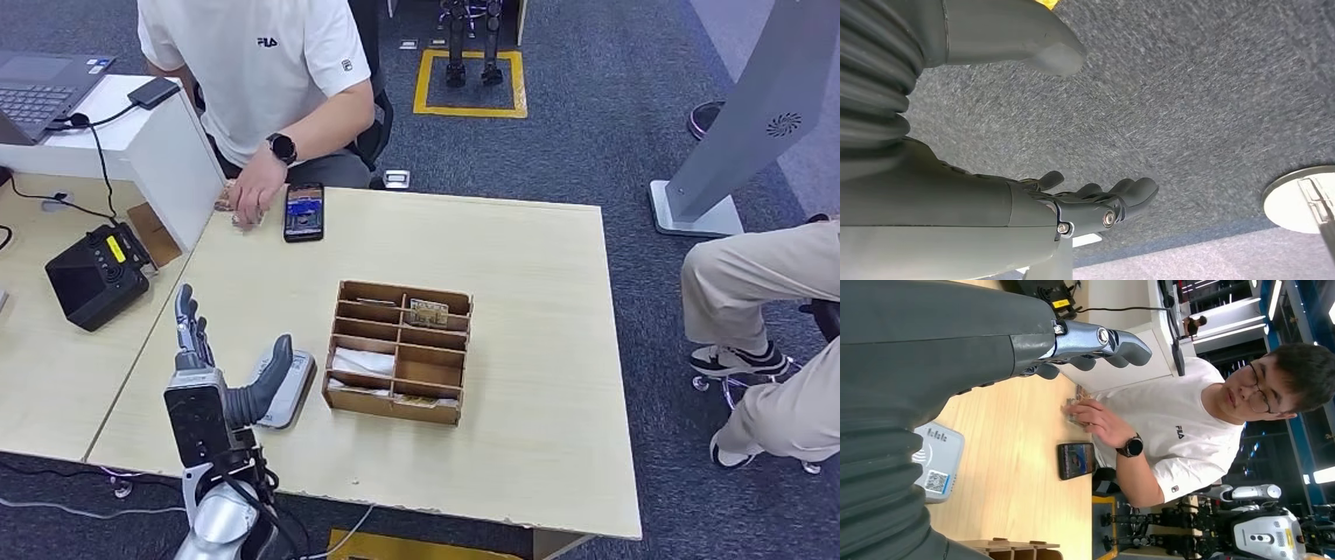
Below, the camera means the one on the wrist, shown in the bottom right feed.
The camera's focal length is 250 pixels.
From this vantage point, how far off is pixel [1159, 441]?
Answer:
0.780 m.
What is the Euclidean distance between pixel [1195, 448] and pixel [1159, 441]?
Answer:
It comes to 0.105 m.
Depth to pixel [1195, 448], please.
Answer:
Roughly 0.734 m.
